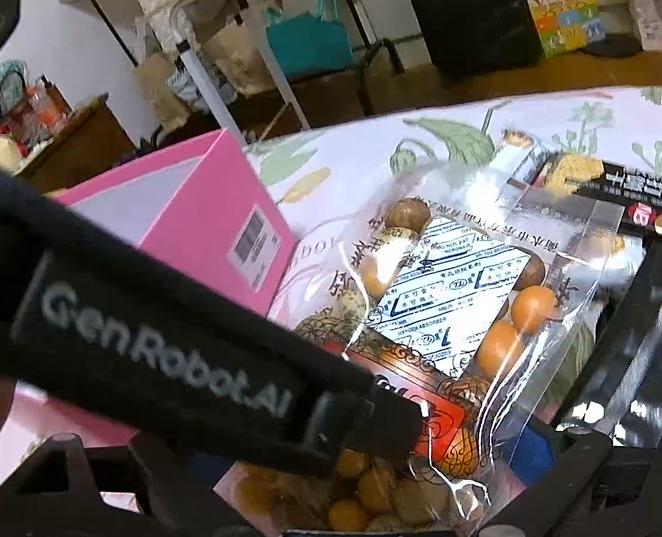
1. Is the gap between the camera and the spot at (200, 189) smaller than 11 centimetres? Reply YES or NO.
NO
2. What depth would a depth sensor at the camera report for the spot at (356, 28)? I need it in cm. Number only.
144.3
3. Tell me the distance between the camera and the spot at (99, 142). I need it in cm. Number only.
122.5
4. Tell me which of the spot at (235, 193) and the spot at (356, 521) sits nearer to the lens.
spot at (356, 521)
